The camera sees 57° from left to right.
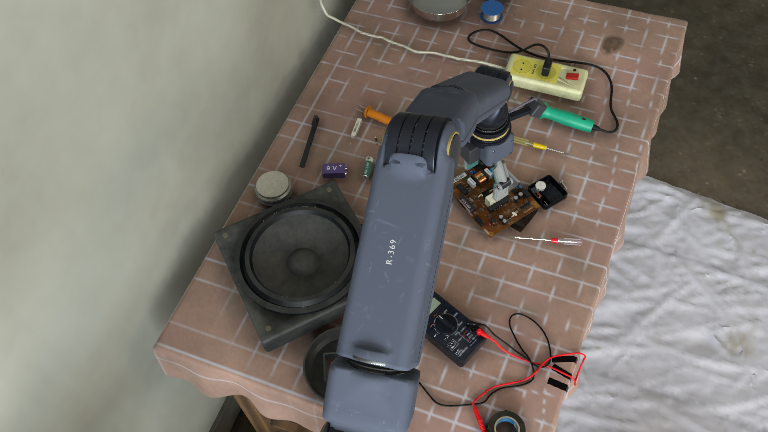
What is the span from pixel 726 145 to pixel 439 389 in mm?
1651

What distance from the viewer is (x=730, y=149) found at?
2321 mm

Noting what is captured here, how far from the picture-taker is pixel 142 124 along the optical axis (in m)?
1.145

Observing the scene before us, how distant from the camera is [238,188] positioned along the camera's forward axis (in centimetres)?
154.8

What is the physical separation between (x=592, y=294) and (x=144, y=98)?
2.715 ft

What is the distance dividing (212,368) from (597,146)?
855mm

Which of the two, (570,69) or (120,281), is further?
(570,69)

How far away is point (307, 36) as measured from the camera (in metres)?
1.674

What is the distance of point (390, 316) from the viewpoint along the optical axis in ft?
2.284

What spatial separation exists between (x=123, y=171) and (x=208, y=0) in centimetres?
33.8

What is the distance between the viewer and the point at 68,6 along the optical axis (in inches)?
36.17

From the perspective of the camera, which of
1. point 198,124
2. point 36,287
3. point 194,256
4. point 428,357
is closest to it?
point 36,287

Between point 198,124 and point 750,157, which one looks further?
point 750,157

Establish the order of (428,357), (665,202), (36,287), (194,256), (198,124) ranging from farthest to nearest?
(665,202) > (194,256) > (198,124) > (428,357) > (36,287)

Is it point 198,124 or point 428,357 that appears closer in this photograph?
point 428,357

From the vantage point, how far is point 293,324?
118.5 centimetres

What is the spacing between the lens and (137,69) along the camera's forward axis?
109.3cm

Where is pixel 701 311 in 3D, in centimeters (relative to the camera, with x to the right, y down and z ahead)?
(90.1, 27.1, 199.8)

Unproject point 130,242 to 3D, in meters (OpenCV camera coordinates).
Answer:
(-0.434, 0.045, 1.207)

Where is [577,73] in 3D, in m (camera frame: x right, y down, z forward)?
(0.407, -0.299, 1.480)

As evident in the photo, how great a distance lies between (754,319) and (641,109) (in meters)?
0.879

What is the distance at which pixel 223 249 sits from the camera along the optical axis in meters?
1.273

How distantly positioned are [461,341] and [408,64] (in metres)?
0.678
